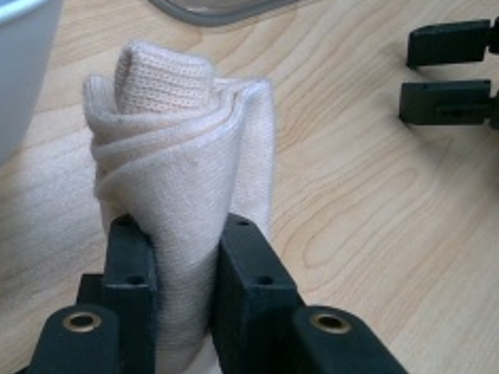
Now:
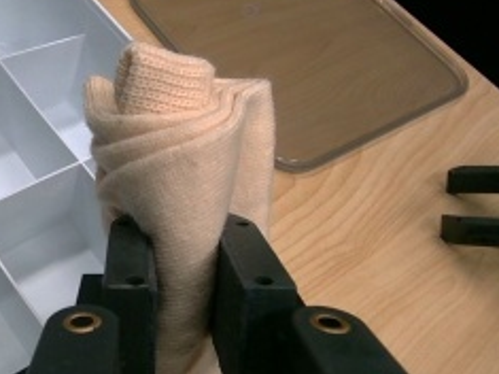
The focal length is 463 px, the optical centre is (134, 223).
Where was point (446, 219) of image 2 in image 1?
[408, 89]
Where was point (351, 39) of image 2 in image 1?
out of view
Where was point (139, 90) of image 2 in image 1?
moved
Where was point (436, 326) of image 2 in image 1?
[393, 231]
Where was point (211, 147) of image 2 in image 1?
moved
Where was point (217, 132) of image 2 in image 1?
moved
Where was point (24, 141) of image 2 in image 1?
out of view
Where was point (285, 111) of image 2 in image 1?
out of view
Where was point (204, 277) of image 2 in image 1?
moved
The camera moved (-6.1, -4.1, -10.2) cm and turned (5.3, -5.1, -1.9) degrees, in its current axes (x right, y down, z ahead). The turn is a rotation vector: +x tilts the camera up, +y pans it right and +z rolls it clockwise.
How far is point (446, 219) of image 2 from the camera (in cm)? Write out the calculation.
In image 1: (408, 89)
Lens distortion: small
With the camera's turn undone = (408, 89) rotated by (-5.3, 5.1, 1.9) degrees = (464, 138)
Shift in y = 138 - 219 = -81 px
Pixels from centre = 138 - 223 = -85 px
Depth = (focal length · move down - pixels from centre · move ahead) / shift = (463 · (-4.1) - (-85) · (-10.2)) / (-81) = (-1898.3 - 867) / (-81) = -2765.3 / (-81) = 34.1 cm
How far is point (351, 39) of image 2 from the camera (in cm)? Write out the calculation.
In image 1: out of view, so can't triangulate
Depth ≈ 46.4 cm
